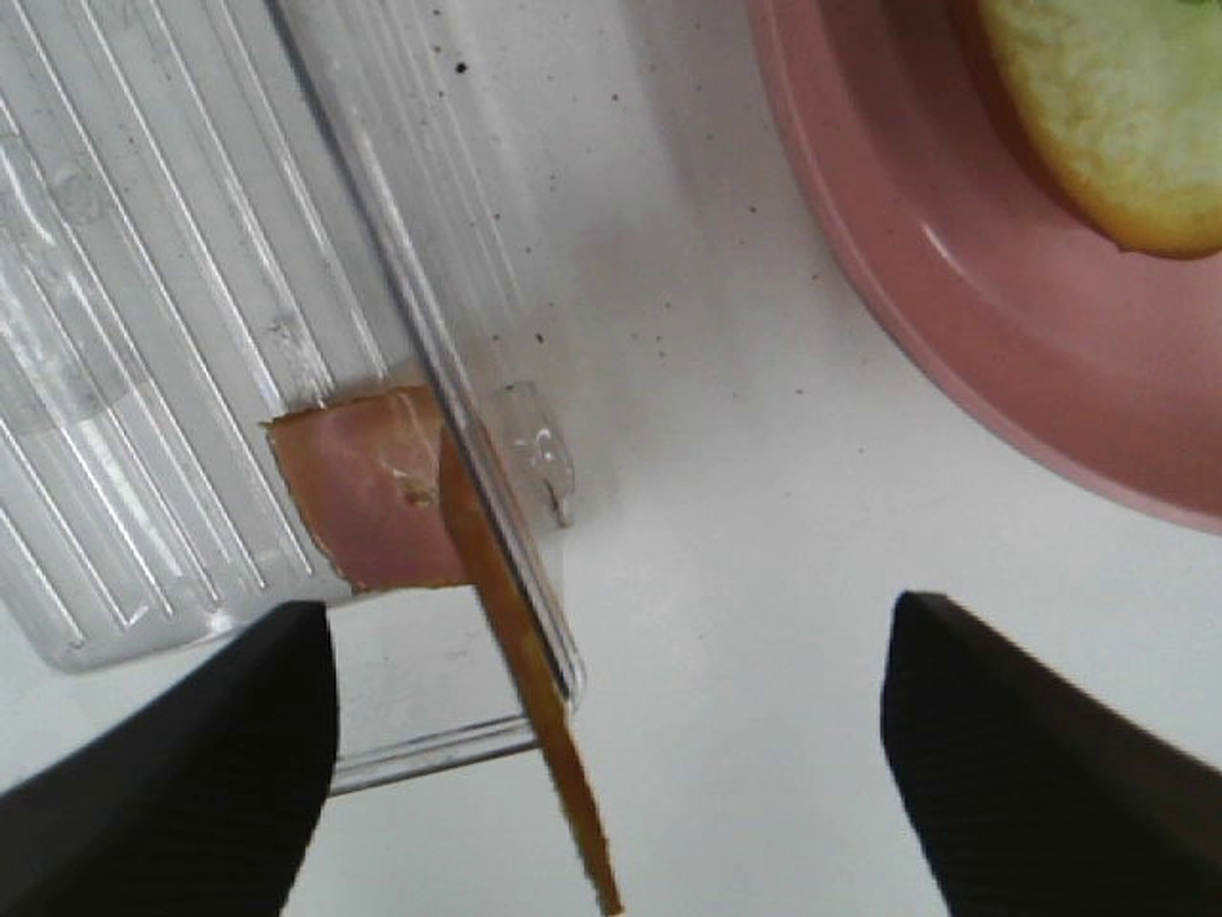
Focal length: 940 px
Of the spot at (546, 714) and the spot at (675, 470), the spot at (675, 470) is lower.
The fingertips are 72 millimetres off the table.
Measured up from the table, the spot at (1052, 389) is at 20 millimetres.
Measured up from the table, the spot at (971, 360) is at 27 millimetres.
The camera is 171 millimetres above the table.
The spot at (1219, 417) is 15 millimetres above the table.
